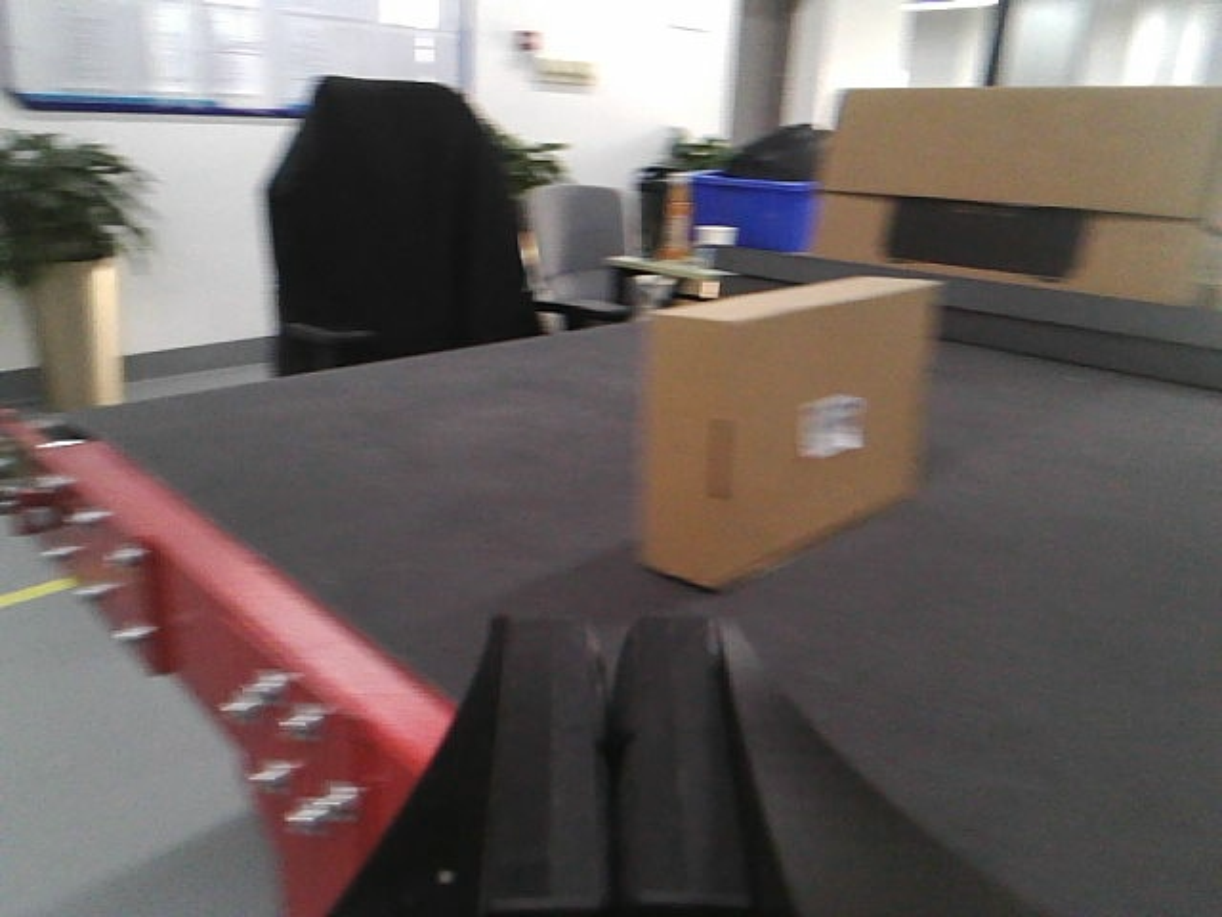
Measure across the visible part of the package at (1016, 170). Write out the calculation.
True span ≈ 22.9 cm
Edge pixels: (1016, 88), (1016, 281)
Span in pixels = 281 - 88 = 193 px
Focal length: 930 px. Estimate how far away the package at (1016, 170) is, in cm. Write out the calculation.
Distance from the camera = focal length * true span / span in pixels = 930 * 22.9 / 193 = 110.3 cm
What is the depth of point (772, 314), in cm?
51.4
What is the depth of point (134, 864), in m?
1.271
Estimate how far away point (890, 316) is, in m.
0.616
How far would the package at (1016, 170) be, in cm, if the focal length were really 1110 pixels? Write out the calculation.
Distance from the camera = focal length * true span / span in pixels = 1110 * 22.9 / 193 = 131.7 cm
